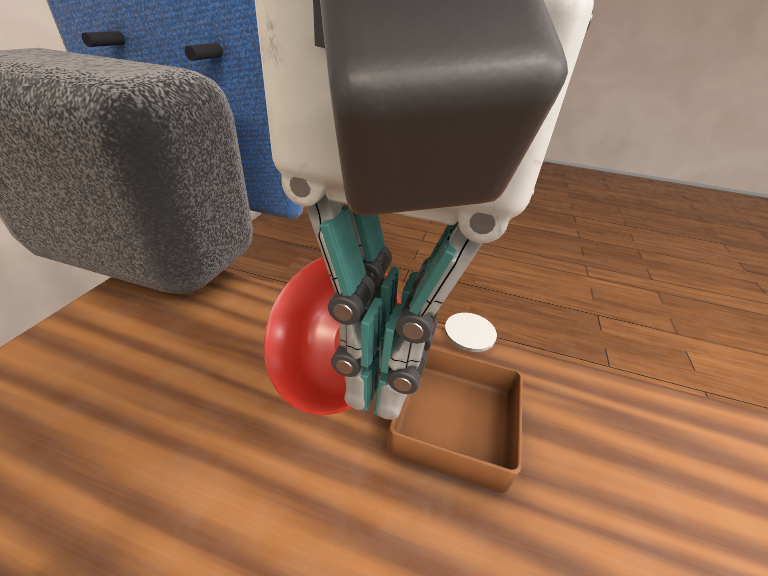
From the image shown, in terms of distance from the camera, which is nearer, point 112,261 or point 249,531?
point 249,531

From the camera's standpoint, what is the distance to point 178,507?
36.5cm

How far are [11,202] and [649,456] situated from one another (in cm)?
94.6

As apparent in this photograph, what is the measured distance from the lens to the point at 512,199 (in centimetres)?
10.4

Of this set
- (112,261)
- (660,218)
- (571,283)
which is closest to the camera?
(112,261)

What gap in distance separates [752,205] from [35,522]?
4666 millimetres

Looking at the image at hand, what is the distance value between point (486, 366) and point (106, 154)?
53.7 centimetres

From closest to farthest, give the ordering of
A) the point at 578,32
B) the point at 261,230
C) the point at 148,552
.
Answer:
the point at 578,32 → the point at 148,552 → the point at 261,230

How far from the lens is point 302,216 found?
97.57 inches

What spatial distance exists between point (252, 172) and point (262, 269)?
4.321 ft

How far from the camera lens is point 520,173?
0.326 ft

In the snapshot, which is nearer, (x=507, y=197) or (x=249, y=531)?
(x=507, y=197)

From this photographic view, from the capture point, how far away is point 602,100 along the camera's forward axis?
3418 millimetres

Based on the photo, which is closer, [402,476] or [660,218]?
[402,476]

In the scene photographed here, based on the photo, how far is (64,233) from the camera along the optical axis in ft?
1.80

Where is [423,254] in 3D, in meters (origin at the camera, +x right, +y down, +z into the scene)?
(0.239, -0.203, 2.204)

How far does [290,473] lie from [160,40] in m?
0.73

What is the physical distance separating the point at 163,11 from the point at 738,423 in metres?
1.06

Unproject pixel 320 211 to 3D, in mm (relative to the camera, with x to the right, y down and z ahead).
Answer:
(-24, -28, 135)

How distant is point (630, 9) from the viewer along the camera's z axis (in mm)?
3014

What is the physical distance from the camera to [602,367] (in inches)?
62.33

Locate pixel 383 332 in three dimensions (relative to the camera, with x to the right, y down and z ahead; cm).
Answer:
(0.0, 2.4, 19.9)

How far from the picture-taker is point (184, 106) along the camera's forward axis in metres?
0.47
